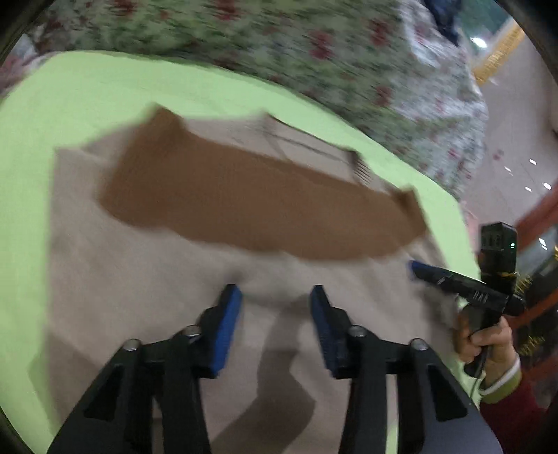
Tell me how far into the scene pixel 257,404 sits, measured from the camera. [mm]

97 mm

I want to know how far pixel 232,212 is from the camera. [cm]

13.9 cm

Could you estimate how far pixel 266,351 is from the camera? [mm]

116 mm

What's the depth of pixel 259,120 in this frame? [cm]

18.4 cm

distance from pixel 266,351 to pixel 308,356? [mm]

33 mm

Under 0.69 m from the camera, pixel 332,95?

yes

